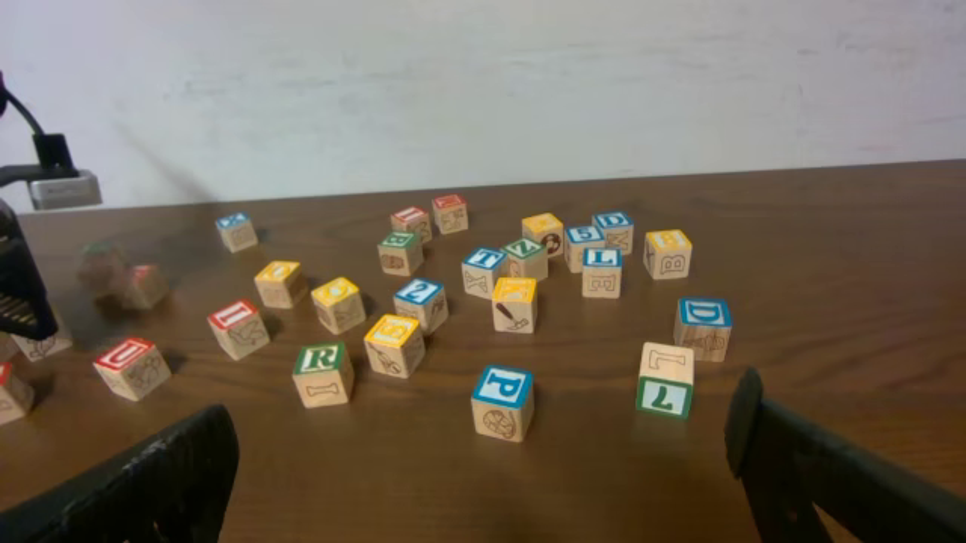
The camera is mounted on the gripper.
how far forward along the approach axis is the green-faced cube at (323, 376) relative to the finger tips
Around 186 millimeters
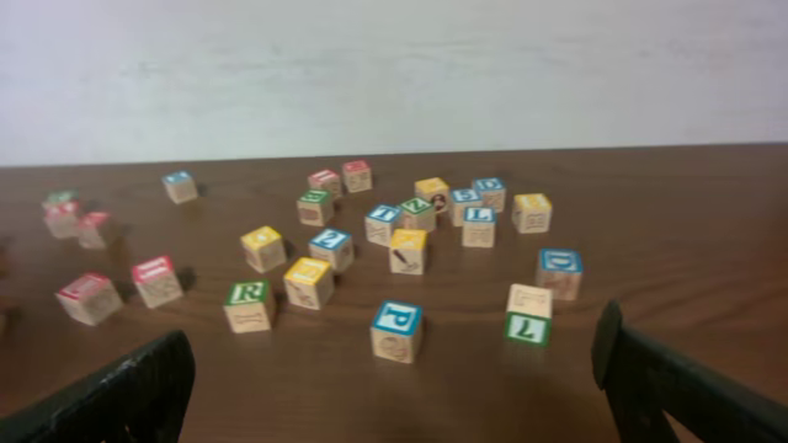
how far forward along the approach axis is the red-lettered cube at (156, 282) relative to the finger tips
Around 221 millimeters
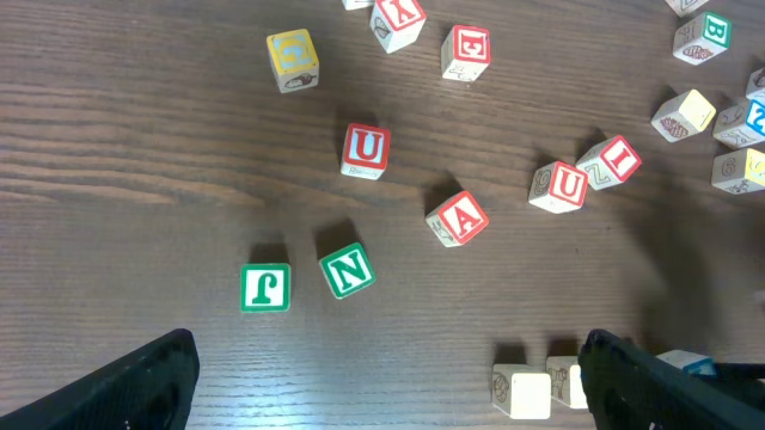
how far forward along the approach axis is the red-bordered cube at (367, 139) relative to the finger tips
Around 200 millimeters
